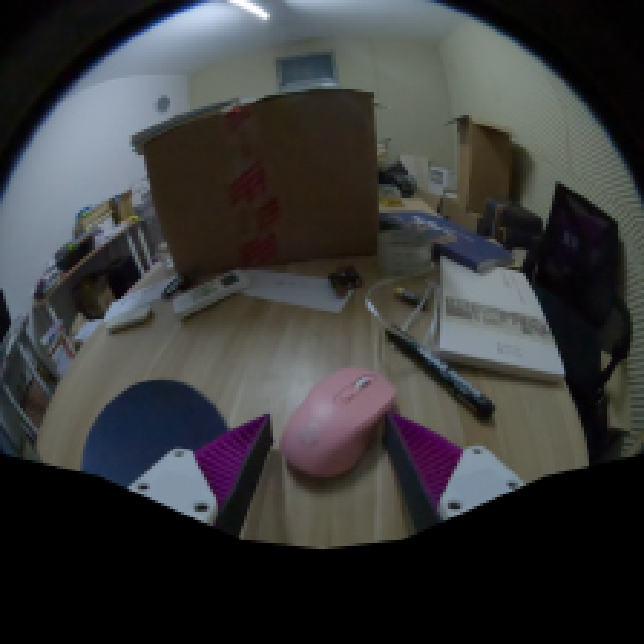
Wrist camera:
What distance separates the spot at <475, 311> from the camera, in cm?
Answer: The spot at <475, 311> sits about 27.6 centimetres away.
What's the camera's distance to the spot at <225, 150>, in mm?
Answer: The depth is 315 millimetres.
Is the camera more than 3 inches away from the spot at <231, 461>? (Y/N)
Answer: Y
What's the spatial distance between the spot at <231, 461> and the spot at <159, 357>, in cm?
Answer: approx 26.4 centimetres
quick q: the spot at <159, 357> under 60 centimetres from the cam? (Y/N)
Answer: Y
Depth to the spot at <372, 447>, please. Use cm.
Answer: The camera is 18.5 centimetres from the spot at <372, 447>.
